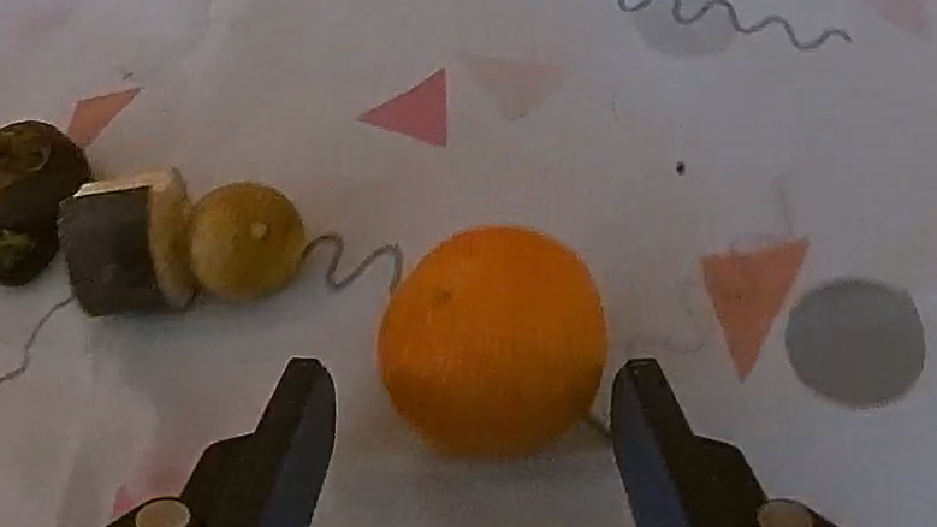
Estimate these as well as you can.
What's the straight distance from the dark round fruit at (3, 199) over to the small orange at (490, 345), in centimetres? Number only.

13

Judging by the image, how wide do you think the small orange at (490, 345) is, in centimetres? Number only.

4

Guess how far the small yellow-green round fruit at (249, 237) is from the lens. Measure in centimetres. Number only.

15

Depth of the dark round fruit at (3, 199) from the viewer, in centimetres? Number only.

16

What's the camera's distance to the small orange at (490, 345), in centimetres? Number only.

11

